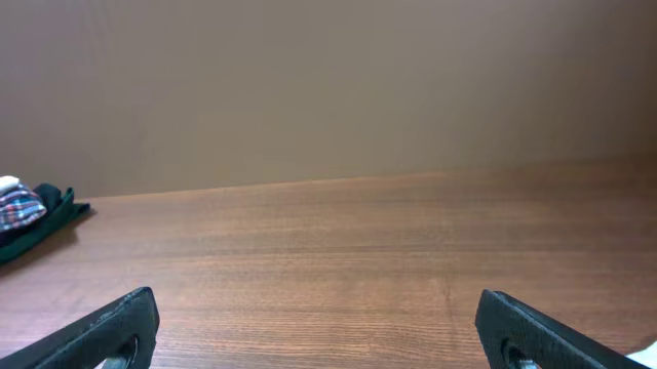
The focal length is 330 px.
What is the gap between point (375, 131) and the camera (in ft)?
1.949

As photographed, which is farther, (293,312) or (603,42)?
(603,42)

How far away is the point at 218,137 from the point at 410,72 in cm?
36.9

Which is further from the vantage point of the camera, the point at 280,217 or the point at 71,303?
the point at 280,217

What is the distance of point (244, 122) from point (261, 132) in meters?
0.035

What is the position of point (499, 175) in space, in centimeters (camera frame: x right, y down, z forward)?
(29.1, -1.3, 55.5)

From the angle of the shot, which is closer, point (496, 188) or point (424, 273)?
point (424, 273)

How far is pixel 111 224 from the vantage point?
0.595 m

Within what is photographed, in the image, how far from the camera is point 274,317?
0.344m

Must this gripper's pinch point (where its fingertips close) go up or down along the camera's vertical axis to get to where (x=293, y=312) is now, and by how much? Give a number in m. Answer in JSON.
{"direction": "down", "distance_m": 0.100}

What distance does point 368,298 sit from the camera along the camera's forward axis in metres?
0.348

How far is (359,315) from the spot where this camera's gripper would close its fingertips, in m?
0.258

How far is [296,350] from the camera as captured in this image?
1.000ft

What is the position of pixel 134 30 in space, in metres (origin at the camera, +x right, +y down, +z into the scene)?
(-0.328, -0.264, 0.569)

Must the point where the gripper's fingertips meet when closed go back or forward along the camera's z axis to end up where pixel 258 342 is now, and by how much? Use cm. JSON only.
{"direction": "forward", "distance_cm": 22.3}

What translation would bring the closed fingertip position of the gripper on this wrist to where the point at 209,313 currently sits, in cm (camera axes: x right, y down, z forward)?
(-12.6, 10.7, 26.8)

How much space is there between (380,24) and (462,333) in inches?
17.47

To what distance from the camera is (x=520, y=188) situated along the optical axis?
50.9 cm

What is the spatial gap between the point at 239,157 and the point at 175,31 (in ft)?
0.797

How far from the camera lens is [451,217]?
0.464 metres

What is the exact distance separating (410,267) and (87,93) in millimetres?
664

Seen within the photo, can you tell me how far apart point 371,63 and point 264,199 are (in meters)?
0.298

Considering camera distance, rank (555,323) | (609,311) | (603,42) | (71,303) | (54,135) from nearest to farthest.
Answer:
(555,323)
(609,311)
(71,303)
(603,42)
(54,135)

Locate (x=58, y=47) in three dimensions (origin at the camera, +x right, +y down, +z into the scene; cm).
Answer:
(-48.7, -24.8, 60.0)

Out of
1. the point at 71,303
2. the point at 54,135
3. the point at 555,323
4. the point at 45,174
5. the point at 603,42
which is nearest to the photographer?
the point at 555,323

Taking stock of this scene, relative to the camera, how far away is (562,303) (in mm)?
307

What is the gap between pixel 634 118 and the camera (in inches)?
20.82
